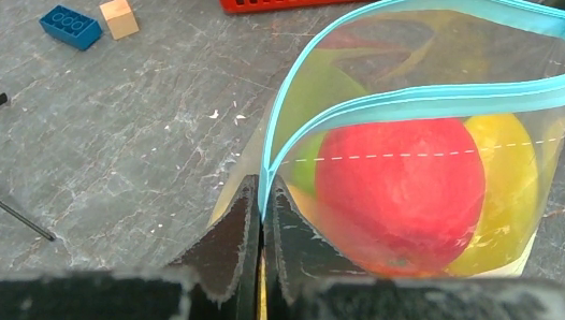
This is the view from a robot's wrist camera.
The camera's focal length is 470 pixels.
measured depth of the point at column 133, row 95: 46 cm
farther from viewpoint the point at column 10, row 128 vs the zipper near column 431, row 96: The point at column 10, row 128
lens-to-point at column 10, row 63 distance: 50 cm
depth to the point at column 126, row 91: 46 cm
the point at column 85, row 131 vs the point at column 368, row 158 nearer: The point at column 368, row 158
